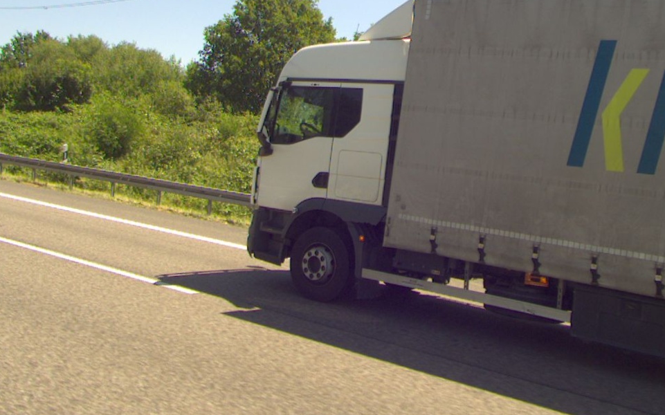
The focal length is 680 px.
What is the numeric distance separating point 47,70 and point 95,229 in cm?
3069

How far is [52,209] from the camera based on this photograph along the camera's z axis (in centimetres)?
1547

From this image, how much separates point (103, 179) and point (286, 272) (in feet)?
38.9

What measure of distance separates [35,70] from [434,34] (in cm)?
3736

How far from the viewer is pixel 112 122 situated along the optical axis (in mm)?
26283

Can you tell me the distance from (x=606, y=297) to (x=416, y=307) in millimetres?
1966

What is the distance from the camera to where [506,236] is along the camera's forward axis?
6710 millimetres

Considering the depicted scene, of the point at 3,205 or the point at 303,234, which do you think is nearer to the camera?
the point at 303,234

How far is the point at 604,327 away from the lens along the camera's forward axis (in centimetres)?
631

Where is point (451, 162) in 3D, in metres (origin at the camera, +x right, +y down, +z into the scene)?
(1.30, -0.46, 7.30)

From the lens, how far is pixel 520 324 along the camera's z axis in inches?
330

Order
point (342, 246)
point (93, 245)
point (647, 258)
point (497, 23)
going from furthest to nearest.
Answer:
point (93, 245) > point (342, 246) > point (497, 23) > point (647, 258)

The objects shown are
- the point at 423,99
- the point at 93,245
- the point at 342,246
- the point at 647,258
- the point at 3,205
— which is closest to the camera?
the point at 647,258

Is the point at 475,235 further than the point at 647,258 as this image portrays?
Yes

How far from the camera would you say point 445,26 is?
7.62 meters

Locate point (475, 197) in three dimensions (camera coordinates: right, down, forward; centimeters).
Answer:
(148, -10, 692)

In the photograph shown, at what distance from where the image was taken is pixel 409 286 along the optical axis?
24.8 feet

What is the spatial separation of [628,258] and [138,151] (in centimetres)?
2144

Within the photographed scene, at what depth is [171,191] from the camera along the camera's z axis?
18724 mm

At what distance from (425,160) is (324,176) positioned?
1.38 metres

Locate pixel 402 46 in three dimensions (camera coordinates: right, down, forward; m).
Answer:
(0.83, -1.81, 7.85)

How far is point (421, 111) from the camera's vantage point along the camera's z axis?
7558 millimetres
